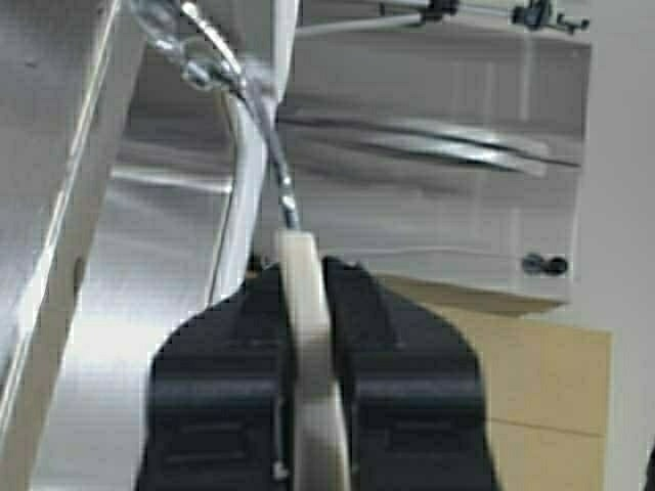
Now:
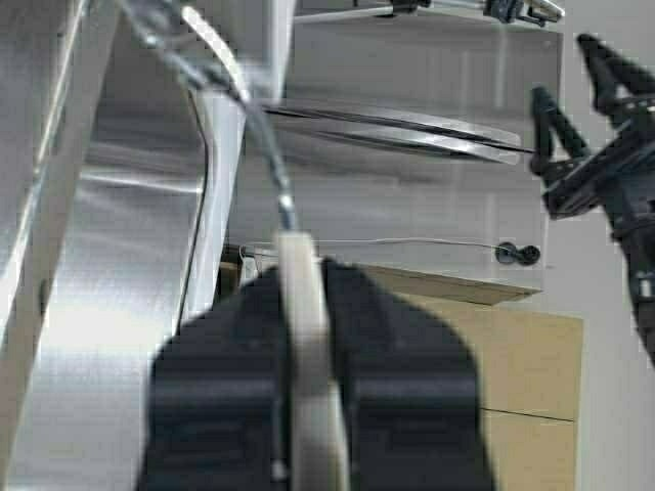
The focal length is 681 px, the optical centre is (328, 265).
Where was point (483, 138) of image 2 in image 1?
[506, 147]
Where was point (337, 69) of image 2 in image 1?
[361, 78]
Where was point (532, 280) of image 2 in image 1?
[557, 289]
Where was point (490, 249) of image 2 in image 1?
[515, 258]
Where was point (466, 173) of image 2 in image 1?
[490, 182]
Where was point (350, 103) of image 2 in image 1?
[374, 113]
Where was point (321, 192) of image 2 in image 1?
[345, 202]
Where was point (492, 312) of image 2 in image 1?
[517, 324]
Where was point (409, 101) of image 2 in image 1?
[434, 110]
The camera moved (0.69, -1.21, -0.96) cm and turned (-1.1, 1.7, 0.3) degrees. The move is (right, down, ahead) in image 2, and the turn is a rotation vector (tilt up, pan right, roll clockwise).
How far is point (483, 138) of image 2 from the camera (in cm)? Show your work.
Match in image 1: (506, 147)
Lens distortion: small
Without the rotation = (506, 147) rotated by (1.1, -1.7, -0.3) degrees = (485, 134)
Parallax in y = 134 - 138 = -4 px, too small to triangulate
Estimated depth ≈ 185.2 cm
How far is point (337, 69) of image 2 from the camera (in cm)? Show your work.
Match in image 1: (361, 78)
Lens distortion: small
Without the rotation = (361, 78) rotated by (1.1, -1.7, -0.3) degrees = (340, 64)
Parallax in y = 64 - 69 = -5 px, too small to triangulate
Estimated depth ≈ 196.5 cm
